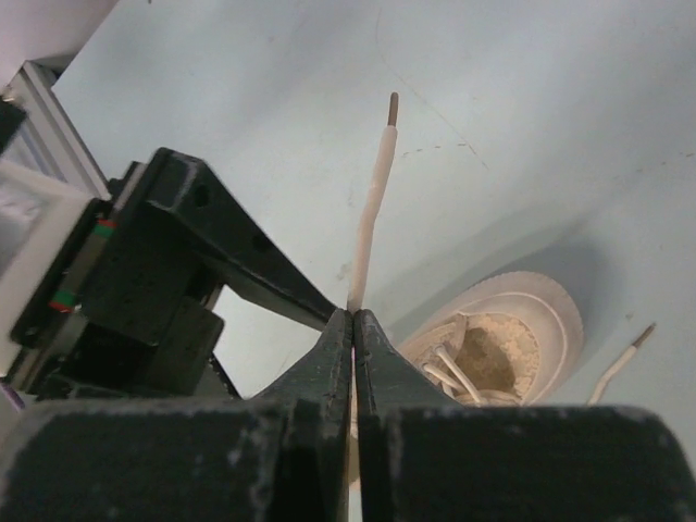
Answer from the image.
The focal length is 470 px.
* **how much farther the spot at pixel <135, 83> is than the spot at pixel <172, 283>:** 12.7 inches.
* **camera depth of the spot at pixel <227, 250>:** 6.6 inches.
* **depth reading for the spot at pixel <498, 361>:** 13.2 inches.
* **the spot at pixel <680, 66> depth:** 12.6 inches.
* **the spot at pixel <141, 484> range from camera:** 1.2 inches.
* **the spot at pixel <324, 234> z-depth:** 16.6 inches.
